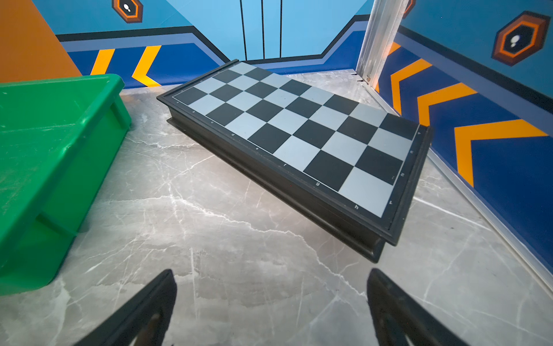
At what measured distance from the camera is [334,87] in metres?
0.36

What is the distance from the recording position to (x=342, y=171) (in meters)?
0.18

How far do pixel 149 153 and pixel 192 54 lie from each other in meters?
0.23

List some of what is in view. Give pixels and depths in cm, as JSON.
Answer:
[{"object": "storage box", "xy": [44, 135], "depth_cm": 27.5}, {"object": "black-and-grey chessboard", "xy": [293, 135], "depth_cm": 21.5}]

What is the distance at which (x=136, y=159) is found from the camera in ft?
0.81

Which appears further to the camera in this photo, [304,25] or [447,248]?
[304,25]

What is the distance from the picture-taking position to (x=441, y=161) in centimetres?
30.9

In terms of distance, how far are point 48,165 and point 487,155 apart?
0.46 m

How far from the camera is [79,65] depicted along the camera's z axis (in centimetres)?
36.8

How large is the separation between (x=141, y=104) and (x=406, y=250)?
415 millimetres

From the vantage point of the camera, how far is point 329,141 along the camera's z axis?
20.8 cm

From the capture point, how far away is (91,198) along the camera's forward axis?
0.20m

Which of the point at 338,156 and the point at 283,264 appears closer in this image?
the point at 283,264

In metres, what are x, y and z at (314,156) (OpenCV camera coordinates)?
(0.044, -0.012, 0.194)

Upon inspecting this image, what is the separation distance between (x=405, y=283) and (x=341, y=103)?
194 millimetres

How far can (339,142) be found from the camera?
8.13 inches

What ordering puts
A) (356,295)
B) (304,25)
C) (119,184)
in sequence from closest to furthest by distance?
(356,295), (119,184), (304,25)

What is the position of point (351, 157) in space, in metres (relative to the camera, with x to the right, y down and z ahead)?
(0.080, -0.010, 0.192)
